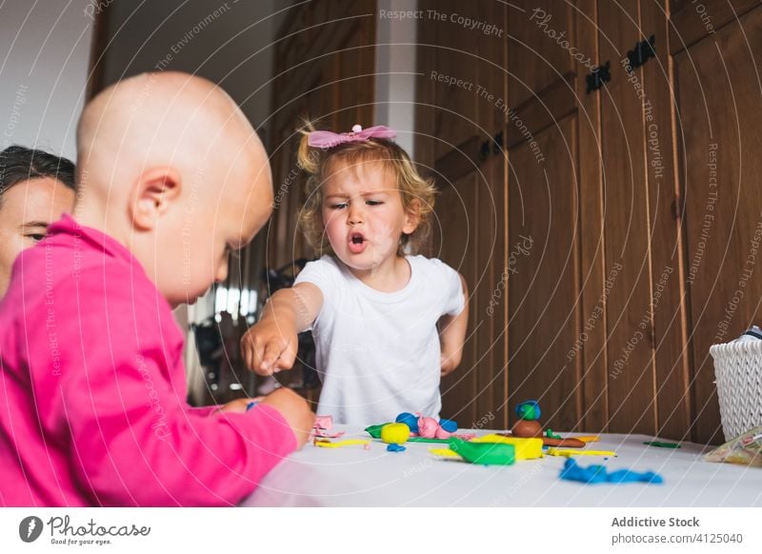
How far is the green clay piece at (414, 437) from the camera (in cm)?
60.4
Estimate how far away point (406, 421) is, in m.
0.635
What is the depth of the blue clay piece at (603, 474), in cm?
42.4
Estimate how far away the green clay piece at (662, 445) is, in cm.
61.3
